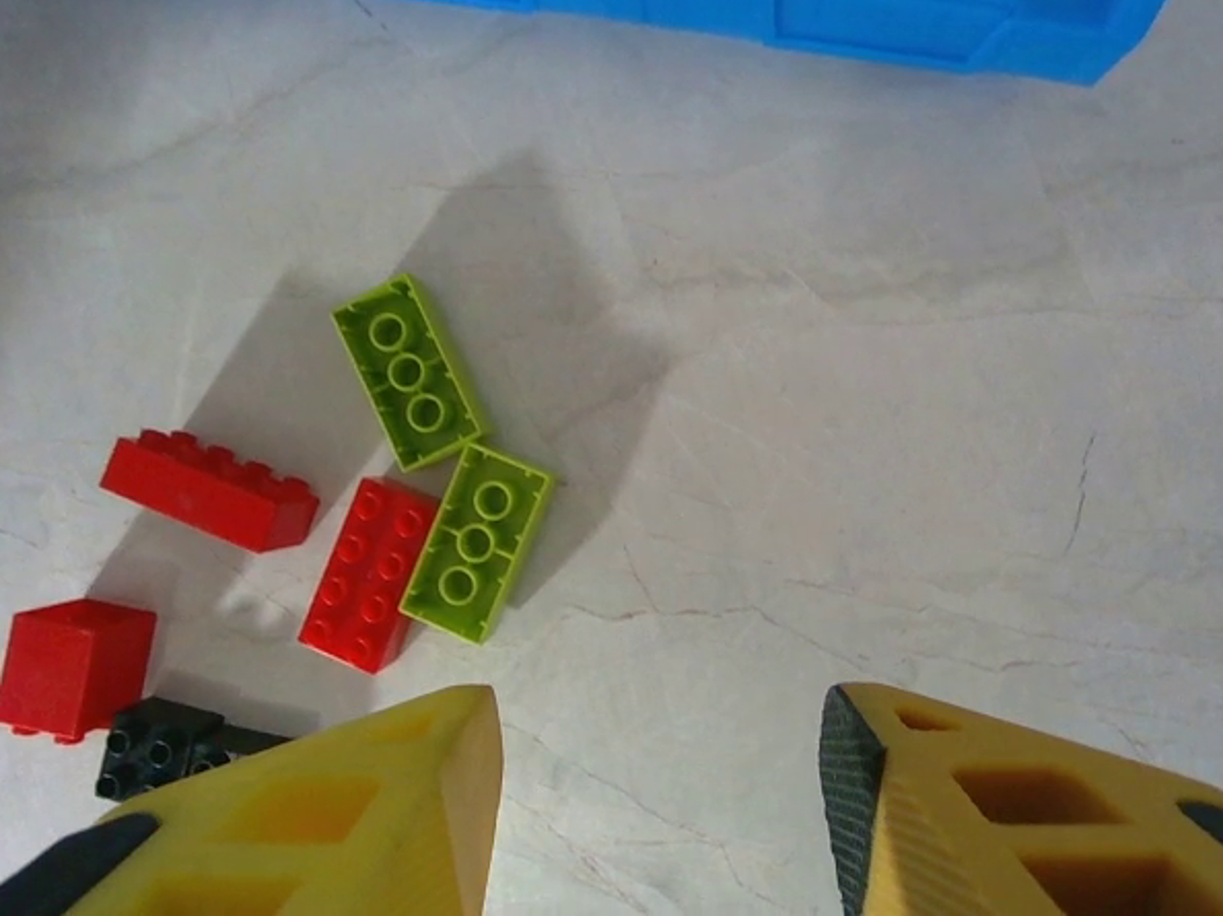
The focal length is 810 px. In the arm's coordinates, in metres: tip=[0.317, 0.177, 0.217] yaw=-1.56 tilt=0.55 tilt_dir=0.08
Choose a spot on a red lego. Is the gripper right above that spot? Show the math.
Red lego: at (180, 478)
Where the gripper would land: (684, 569)
Gap right in the image ≈ -0.174 m
Gap up in the image ≈ 0.035 m
Image right, in the arm's axes = (cos(yaw), sin(yaw)) = (cos(-1.56), sin(-1.56)) = (0.011, -1.000)
Image up, in the arm's axes = (-sin(yaw), cos(yaw)) = (1.000, 0.011)
Move = gap right × image right + gap up × image up = -0.174 × (0.011, -1.000) + 0.035 × (1.000, 0.011) = (0.033, 0.174) m
Target = tip + move = (0.317, 0.177) + (0.033, 0.174) = (0.350, 0.351) m
Distance to move = √(0.033² + 0.174²) = 0.177 m
Lined up (within 0.02 m)? 0.177 ≥ 0.02, so no
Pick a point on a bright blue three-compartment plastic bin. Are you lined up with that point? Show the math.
Bright blue three-compartment plastic bin: at (1063, 21)
Where the gripper would land: (684, 569)
Gap right in the image ≈ 0.116 m
Gap up in the image ≈ 0.166 m
Image right, in the arm's axes = (cos(yaw), sin(yaw)) = (cos(-1.56), sin(-1.56)) = (0.011, -1.000)
Image up, in the arm's axes = (-sin(yaw), cos(yaw)) = (1.000, 0.011)
Move = gap right × image right + gap up × image up = 0.116 × (0.011, -1.000) + 0.166 × (1.000, 0.011) = (0.167, -0.114) m
Target = tip + move = (0.317, 0.177) + (0.167, -0.114) = (0.484, 0.063) m
Distance to move = √(0.167² + (-0.114)²) = 0.202 m
Lined up (within 0.02 m)? 0.202 ≥ 0.02, so no
